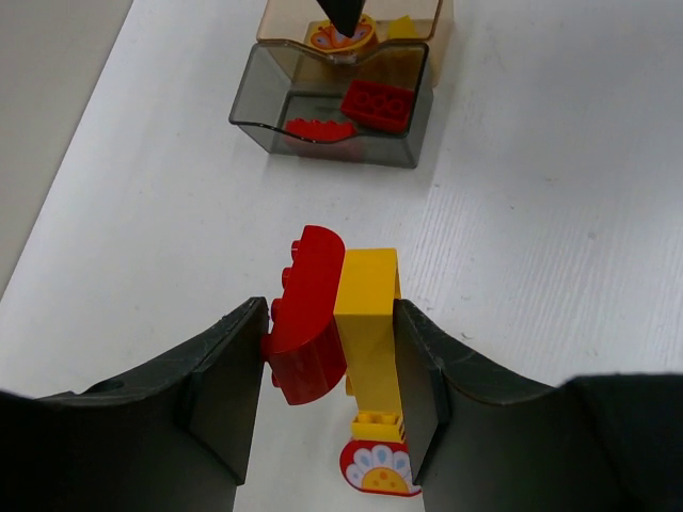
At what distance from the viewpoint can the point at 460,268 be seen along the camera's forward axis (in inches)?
13.03

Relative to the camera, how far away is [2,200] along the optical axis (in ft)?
1.507

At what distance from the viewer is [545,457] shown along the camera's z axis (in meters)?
0.043

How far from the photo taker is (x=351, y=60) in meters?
0.356

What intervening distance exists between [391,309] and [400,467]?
0.637 feet

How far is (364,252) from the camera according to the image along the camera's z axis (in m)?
0.152

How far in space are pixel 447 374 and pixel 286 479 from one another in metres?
0.308

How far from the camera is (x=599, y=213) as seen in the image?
0.309 metres

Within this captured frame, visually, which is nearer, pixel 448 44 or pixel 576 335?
pixel 576 335

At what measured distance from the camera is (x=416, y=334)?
4.16 inches

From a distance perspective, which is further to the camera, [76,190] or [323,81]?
[76,190]

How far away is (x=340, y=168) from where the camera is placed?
38.5 cm

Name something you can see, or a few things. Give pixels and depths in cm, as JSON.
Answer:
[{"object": "red curved brick", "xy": [311, 321], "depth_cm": 13.3}, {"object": "small yellow brick", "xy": [379, 428], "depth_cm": 26.8}]

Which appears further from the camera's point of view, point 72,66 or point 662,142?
point 72,66

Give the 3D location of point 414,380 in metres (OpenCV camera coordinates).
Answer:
(0.017, 0.029, 0.100)

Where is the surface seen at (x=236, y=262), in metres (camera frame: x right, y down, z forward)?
(-0.103, 0.001, 0.397)

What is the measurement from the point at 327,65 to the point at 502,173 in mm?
182

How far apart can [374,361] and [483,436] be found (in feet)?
0.302
